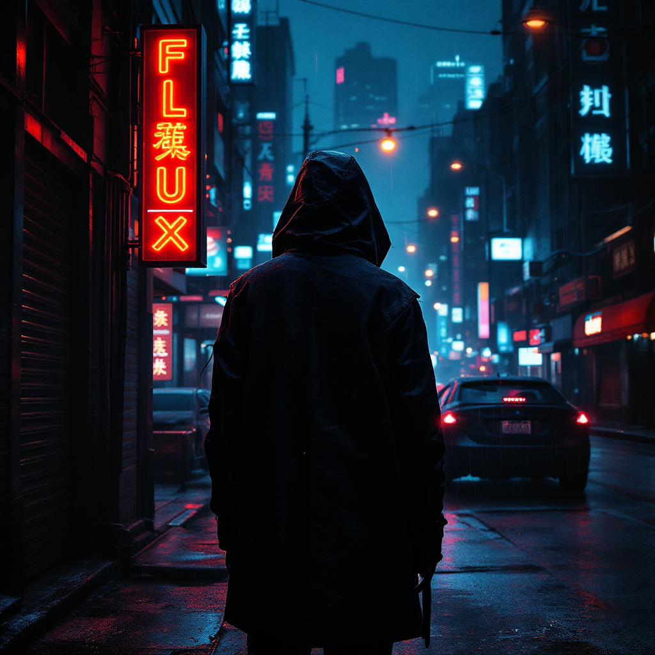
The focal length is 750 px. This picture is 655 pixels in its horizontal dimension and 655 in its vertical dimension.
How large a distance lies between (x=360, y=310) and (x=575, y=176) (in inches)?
923

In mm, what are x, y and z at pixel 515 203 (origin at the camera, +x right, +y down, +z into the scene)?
(11967, -7889, 47562)

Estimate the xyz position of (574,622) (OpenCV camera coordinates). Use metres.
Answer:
(1.48, 1.77, 4.48)

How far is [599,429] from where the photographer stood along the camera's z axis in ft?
73.8

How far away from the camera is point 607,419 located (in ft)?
96.9

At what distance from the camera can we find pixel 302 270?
234 centimetres

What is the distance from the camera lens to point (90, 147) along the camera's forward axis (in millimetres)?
6082

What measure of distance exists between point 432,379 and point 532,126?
45247 mm

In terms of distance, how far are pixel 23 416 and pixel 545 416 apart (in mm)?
6485

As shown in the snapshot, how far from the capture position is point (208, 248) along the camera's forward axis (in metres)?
22.4

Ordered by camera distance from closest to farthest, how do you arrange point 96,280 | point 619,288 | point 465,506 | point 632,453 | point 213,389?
point 213,389, point 96,280, point 465,506, point 632,453, point 619,288

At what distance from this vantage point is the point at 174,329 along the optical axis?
81.8 feet

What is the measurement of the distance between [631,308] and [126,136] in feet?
67.6

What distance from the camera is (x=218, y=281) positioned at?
27500 millimetres

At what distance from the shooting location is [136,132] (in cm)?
739

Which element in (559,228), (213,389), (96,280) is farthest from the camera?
(559,228)

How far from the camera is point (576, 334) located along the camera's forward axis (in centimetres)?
3116

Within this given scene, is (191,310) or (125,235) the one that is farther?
(191,310)

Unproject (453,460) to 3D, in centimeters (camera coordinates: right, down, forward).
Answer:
(160, 169, 946)

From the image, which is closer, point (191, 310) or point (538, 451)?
point (538, 451)

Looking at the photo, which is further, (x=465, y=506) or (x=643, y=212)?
(x=643, y=212)

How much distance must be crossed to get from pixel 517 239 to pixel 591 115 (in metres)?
20.7

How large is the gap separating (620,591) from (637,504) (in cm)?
412
